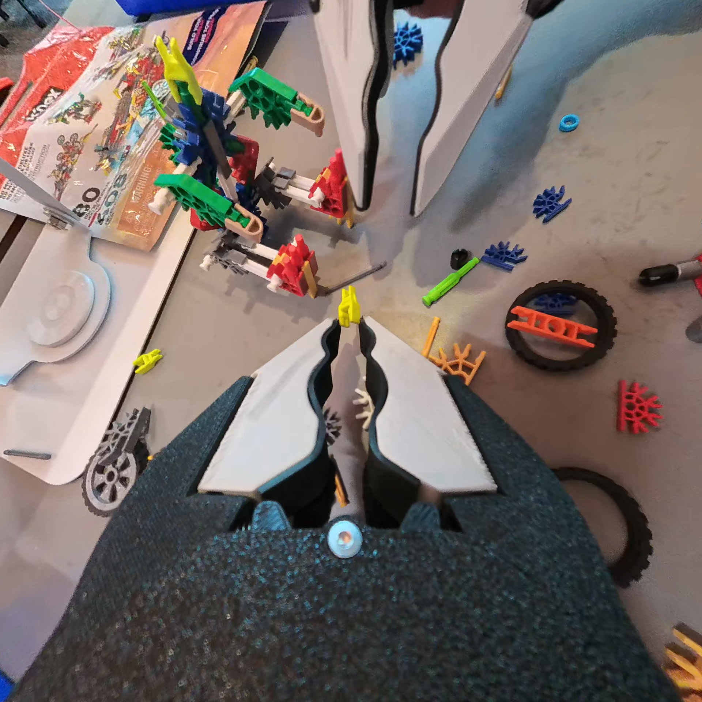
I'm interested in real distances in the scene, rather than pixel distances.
* **measured distance the spot at (x=544, y=164) to the spot at (x=257, y=81):** 161 mm.
* **more remote of the spot at (x=373, y=540) and the spot at (x=257, y=81):** The spot at (x=257, y=81).
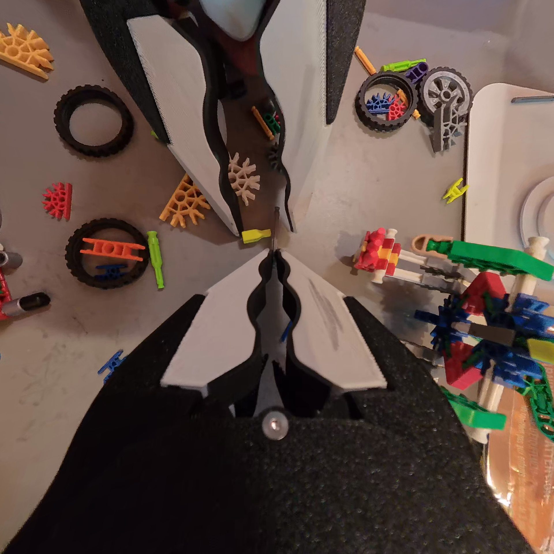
* **measured distance the spot at (x=192, y=328) to the spot at (x=508, y=384):** 125 mm.
* **more remote of the spot at (x=321, y=181) and the spot at (x=177, y=497):** The spot at (x=321, y=181).
